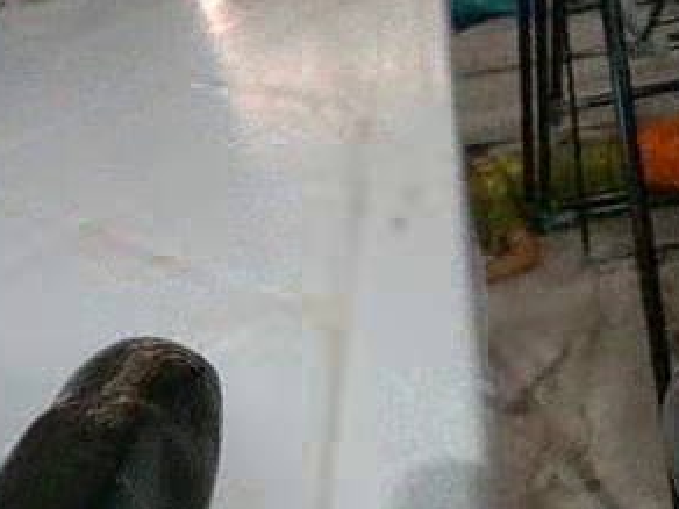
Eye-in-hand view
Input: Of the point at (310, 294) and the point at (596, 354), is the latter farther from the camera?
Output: Yep
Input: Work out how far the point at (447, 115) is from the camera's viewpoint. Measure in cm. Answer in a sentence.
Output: Seen from the camera, the point at (447, 115) lies at a depth of 34.1 centimeters.
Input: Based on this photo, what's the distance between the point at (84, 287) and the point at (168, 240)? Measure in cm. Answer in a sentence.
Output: The Euclidean distance from the point at (84, 287) to the point at (168, 240) measures 3.0 centimeters.
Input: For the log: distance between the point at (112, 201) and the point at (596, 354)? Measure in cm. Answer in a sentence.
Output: Measured point to point, the point at (112, 201) and the point at (596, 354) are 100.2 centimeters apart.
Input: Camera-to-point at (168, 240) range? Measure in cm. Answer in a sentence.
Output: The photo places the point at (168, 240) at a depth of 29.9 centimeters.
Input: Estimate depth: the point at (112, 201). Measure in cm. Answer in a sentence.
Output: Relative to the camera, the point at (112, 201) sits at a depth of 33.9 centimeters.
